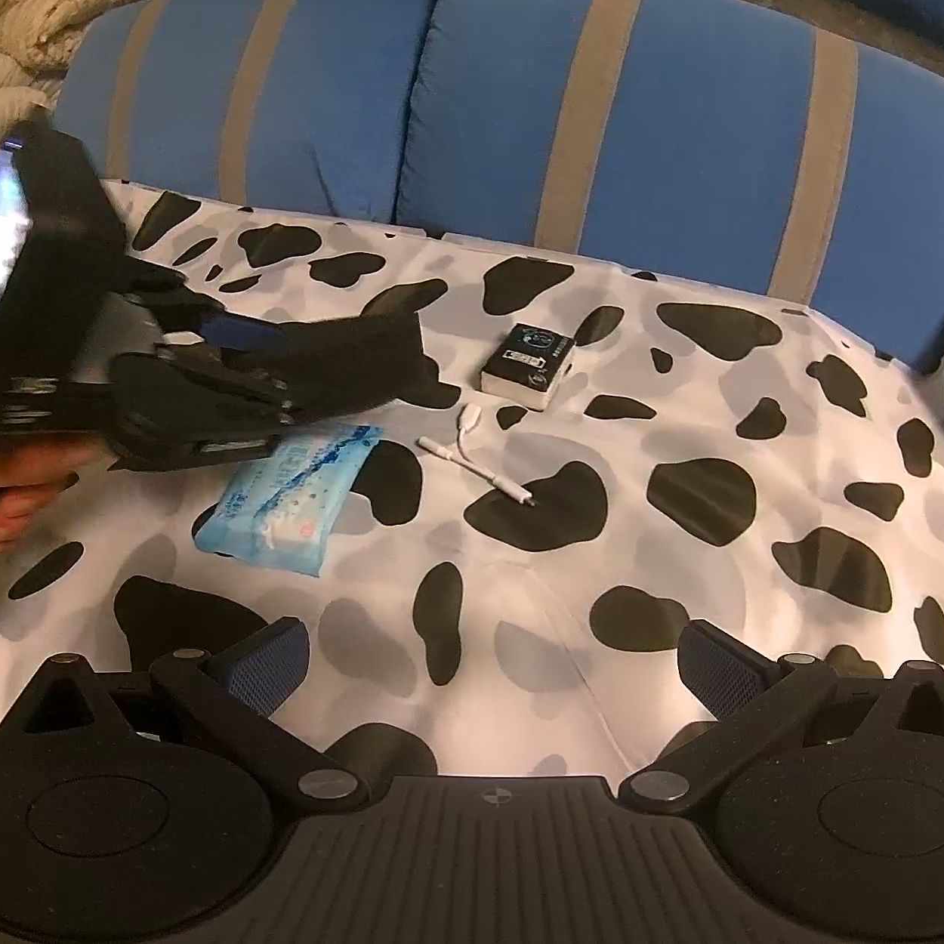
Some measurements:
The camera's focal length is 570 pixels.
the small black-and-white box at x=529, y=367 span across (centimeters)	5.3
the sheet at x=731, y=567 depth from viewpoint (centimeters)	29.6
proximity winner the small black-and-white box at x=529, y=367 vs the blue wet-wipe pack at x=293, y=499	blue wet-wipe pack
